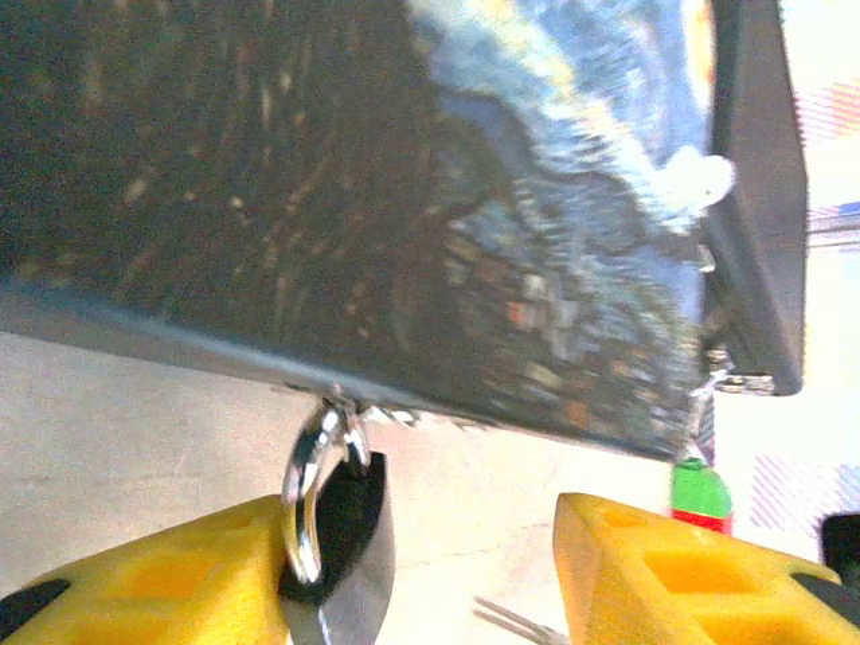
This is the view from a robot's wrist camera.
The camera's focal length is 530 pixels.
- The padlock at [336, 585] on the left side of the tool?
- Yes.
